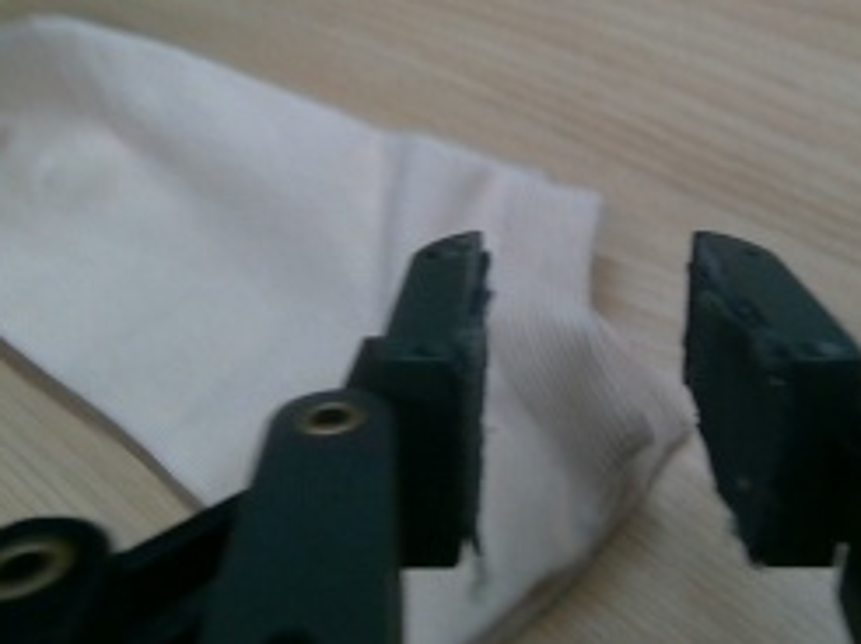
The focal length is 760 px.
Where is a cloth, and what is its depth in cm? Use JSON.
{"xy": [169, 222], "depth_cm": 18.7}
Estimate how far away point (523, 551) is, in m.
0.128
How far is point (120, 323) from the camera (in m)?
0.172
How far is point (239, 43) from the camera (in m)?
0.228
